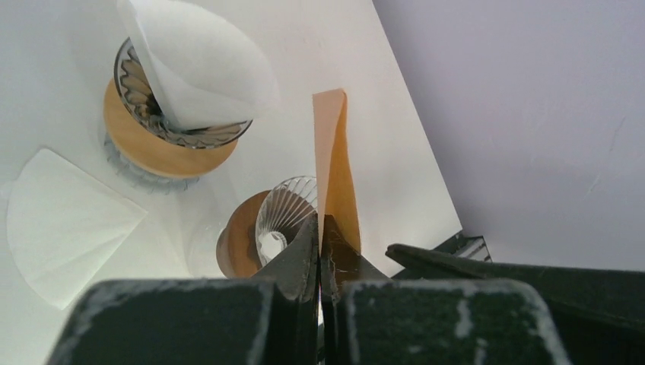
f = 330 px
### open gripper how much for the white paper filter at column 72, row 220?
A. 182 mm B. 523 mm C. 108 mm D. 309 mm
C

